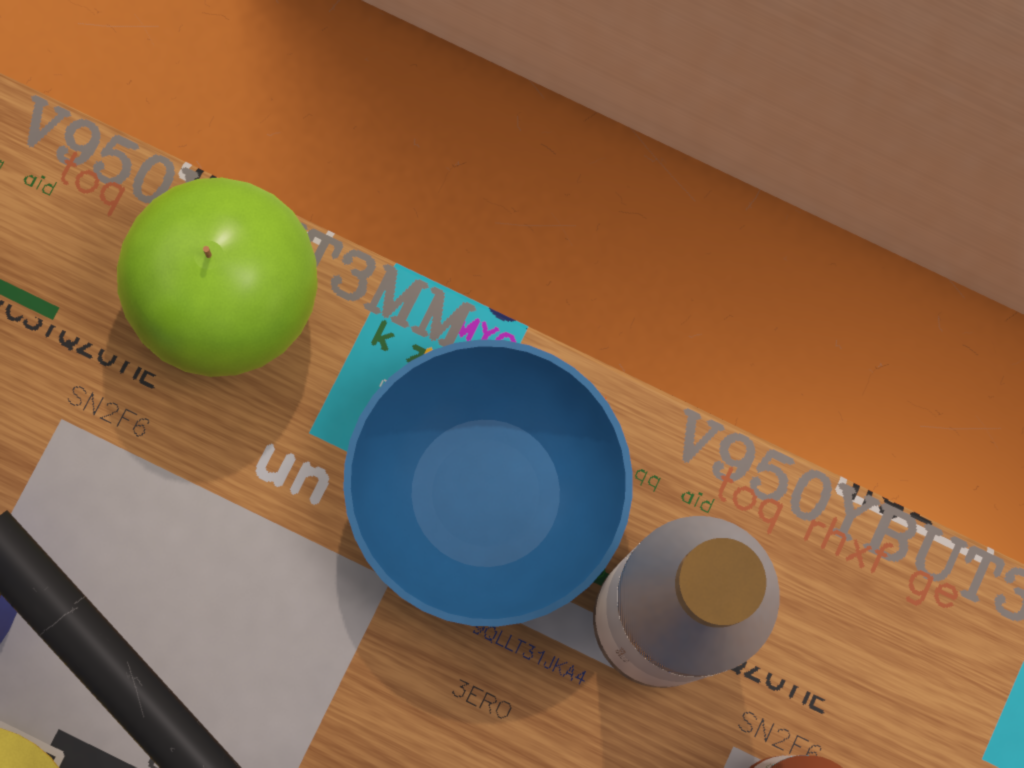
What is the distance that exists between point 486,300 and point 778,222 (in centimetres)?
24.0

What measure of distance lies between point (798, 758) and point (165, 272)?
32.0 cm

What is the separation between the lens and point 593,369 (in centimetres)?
90.9

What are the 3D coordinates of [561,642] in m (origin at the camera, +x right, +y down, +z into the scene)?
(0.021, 0.111, 0.887)

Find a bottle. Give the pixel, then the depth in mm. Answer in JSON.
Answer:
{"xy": [687, 603], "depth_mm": 704}

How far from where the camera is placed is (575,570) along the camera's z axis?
2.847 feet

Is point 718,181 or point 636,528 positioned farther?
point 718,181

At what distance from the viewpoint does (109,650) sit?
74.7 centimetres

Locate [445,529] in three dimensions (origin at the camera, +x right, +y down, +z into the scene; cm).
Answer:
(-2.9, 6.3, 88.9)

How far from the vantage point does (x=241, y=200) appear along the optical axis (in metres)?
0.84

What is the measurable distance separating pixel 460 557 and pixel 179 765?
181 mm

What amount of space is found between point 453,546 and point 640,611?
15.7 centimetres

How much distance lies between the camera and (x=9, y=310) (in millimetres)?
903

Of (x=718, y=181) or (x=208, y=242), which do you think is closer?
(x=208, y=242)

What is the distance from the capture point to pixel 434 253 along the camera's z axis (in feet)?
5.28

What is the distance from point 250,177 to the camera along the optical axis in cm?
161.5

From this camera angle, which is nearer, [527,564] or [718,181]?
[527,564]

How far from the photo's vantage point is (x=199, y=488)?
892mm
